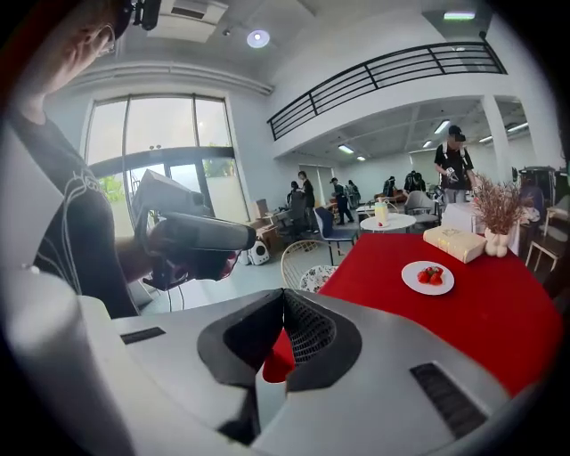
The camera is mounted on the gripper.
Relative to the camera, is the surface at (x=205, y=300) nearer than the surface at (x=234, y=137)? Return a boolean.
True
I'd like the distance from the camera to the surface at (x=165, y=188). Answer in a sentence.
The camera is 0.14 m from the surface at (x=165, y=188).
Which of these two is further from the camera: the surface at (x=256, y=177), the surface at (x=195, y=179)? Tell me briefly.
Looks like the surface at (x=256, y=177).
I want the one farther from the camera, the surface at (x=181, y=265) or the surface at (x=391, y=146). Answer in a sentence.
The surface at (x=391, y=146) is more distant.
